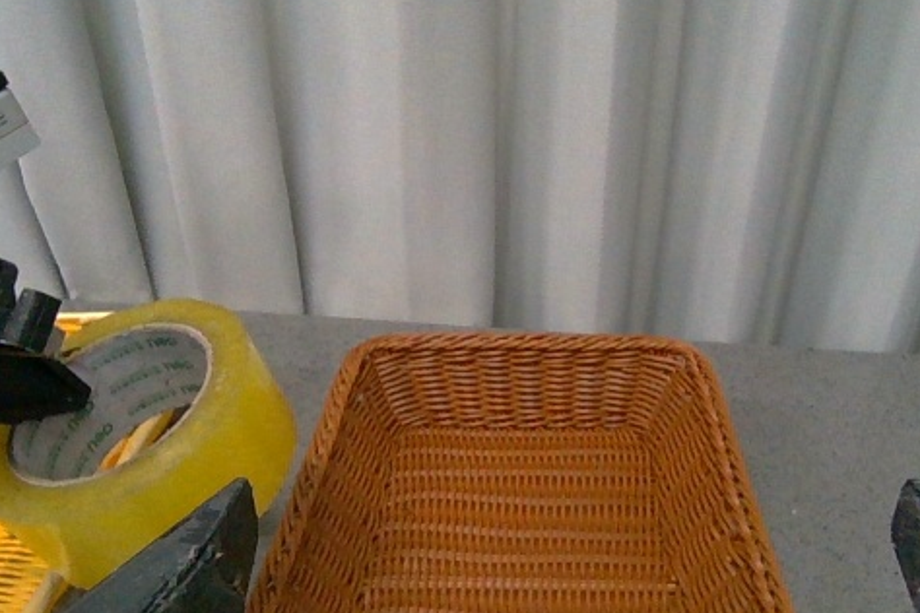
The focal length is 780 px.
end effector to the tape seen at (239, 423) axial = 0.182m
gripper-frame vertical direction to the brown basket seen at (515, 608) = down
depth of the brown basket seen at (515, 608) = 0.411m
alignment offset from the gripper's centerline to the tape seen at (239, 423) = left 0.115m, then down 0.127m
